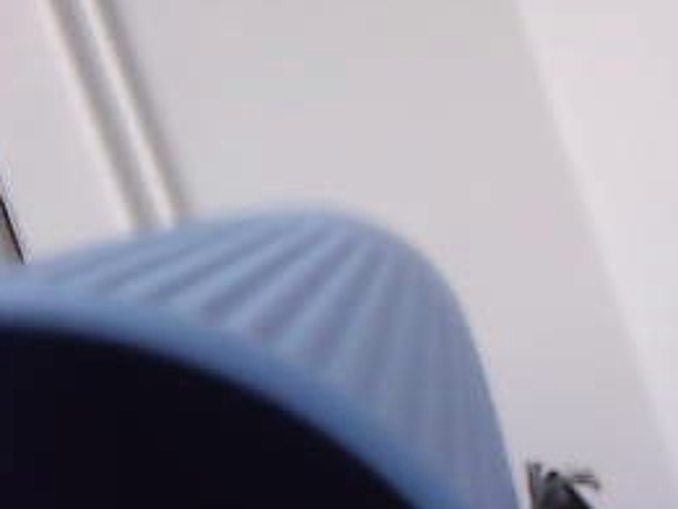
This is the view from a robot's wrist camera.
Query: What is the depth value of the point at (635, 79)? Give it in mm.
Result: approximately 1272 mm
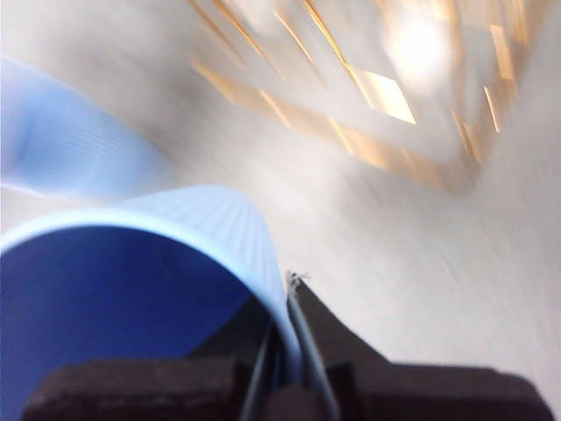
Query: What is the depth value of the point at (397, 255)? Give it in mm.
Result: approximately 288 mm
